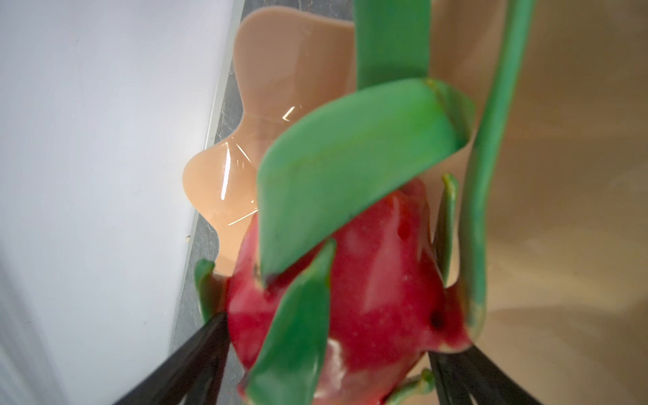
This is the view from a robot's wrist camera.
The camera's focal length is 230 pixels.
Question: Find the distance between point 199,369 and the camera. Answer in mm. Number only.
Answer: 75

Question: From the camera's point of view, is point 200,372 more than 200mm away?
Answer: No

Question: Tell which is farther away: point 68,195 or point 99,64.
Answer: point 68,195

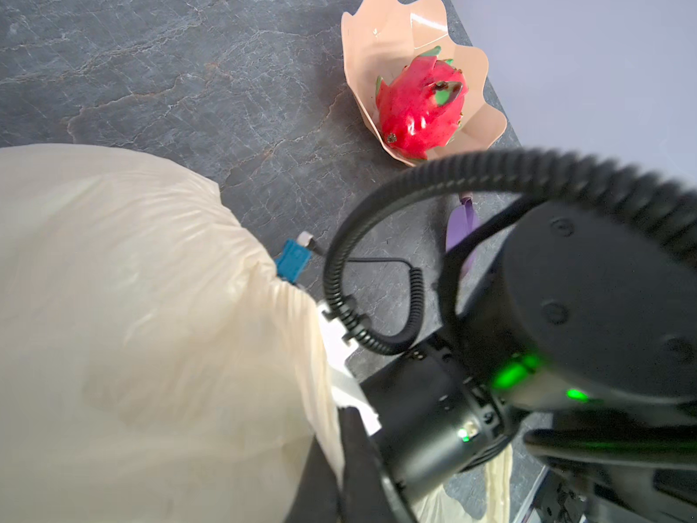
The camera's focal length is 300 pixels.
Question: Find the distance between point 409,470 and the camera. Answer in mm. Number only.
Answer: 131

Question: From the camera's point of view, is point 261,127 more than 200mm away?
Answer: Yes

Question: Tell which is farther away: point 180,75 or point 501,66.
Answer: point 501,66

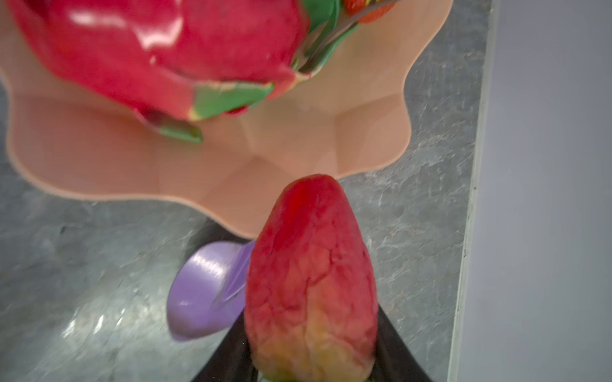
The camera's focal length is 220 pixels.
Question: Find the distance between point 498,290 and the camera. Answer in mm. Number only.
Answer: 253

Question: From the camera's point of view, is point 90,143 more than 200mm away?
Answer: No

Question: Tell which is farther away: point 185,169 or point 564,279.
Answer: point 564,279

